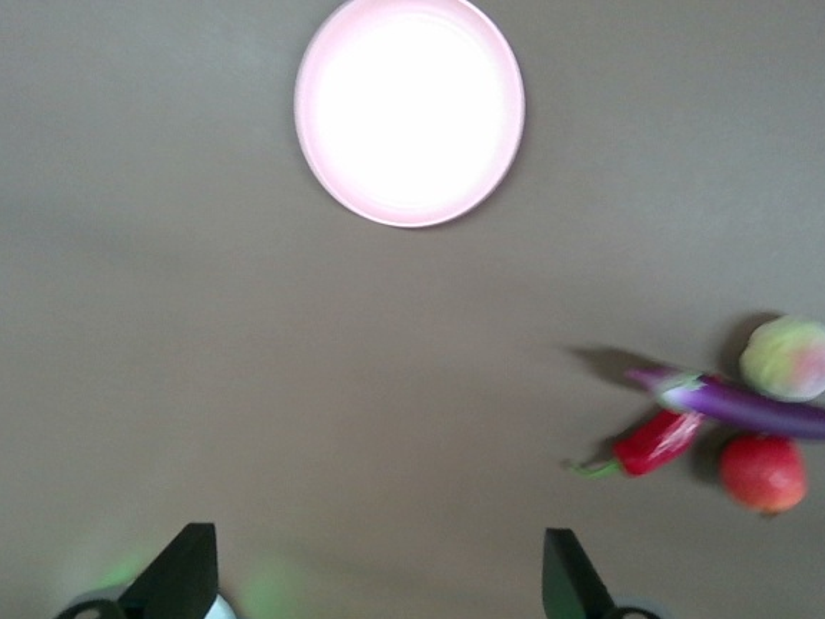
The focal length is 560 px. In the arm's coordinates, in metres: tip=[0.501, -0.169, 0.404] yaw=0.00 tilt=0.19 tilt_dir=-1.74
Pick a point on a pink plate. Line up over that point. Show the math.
Pink plate: at (411, 108)
Going straight down, the gripper lands at: (417, 301)
Offset right in the picture ~ -0.001 m
Offset up in the picture ~ 0.180 m
Picture right, in the arm's axes = (cos(yaw), sin(yaw)) = (cos(0.00), sin(0.00)) = (1.000, 0.000)
Picture up, in the arm's axes = (-sin(yaw), cos(yaw)) = (0.000, 1.000)
Move = offset right * picture right + offset up * picture up = -0.001 * (1.000, 0.000) + 0.180 * (0.000, 1.000) = (-0.001, 0.180) m
New position = tip + move = (0.501, -0.169) + (-0.001, 0.180) = (0.500, 0.011) m
Length of the move = sqrt((-0.001)**2 + 0.180**2) = 0.180 m
Lined up already (within 0.02 m)? 0.180 >= 0.02, so no
